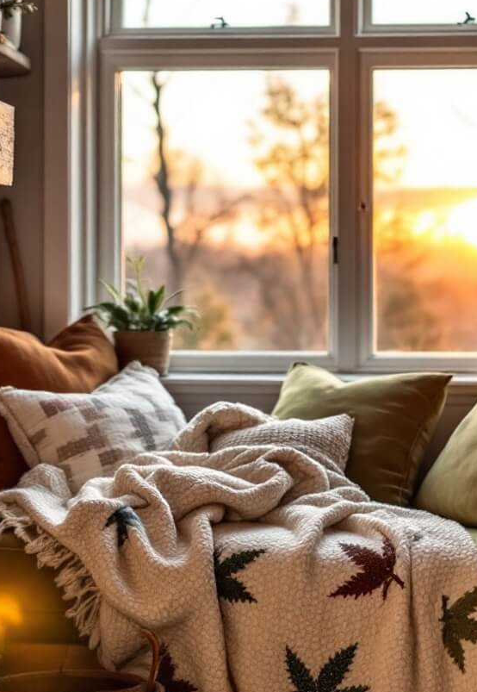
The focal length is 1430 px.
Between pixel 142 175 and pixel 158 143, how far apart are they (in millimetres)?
110

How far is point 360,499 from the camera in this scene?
10.9 feet

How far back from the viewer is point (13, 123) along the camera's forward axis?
3.57 meters

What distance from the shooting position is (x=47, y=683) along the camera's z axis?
2876 mm

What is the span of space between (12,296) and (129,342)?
38cm

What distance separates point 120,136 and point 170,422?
1.09 m

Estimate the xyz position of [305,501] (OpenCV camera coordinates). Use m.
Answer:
(0.15, 0.35, 3.24)

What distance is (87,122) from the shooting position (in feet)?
14.1

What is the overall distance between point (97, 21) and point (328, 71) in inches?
28.2

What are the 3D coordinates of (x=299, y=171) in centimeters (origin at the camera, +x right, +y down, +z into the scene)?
(18, -53, 435)

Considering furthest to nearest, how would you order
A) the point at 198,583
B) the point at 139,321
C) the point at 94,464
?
the point at 139,321
the point at 94,464
the point at 198,583

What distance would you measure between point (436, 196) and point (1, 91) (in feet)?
4.35

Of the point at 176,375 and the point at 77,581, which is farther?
the point at 176,375

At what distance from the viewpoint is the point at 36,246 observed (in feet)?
13.7

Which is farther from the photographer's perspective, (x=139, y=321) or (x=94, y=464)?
(x=139, y=321)

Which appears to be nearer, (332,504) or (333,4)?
(332,504)

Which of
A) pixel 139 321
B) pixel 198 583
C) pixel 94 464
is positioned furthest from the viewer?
pixel 139 321

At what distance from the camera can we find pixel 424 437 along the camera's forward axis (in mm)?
3658

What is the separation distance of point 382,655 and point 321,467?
60 centimetres

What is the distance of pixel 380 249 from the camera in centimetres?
433

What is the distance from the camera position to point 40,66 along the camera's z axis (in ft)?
13.6

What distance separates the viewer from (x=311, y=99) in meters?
4.35

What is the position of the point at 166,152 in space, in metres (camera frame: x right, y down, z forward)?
(-0.22, -0.60, 4.40)
